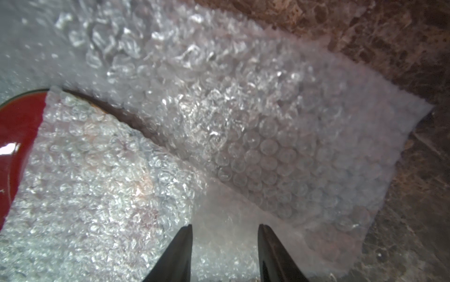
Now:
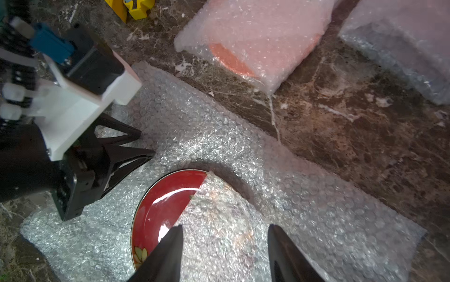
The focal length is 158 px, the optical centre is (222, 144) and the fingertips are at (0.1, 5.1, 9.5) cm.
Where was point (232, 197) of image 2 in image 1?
[110, 127]
